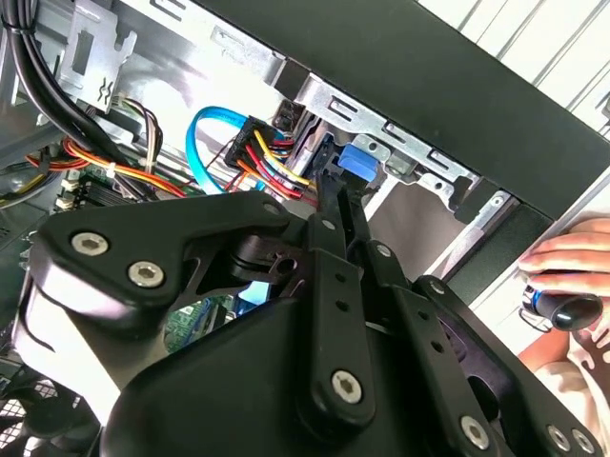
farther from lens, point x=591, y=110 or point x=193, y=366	point x=591, y=110
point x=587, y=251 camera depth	33.5 centimetres
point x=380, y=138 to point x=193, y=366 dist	11.4 centimetres
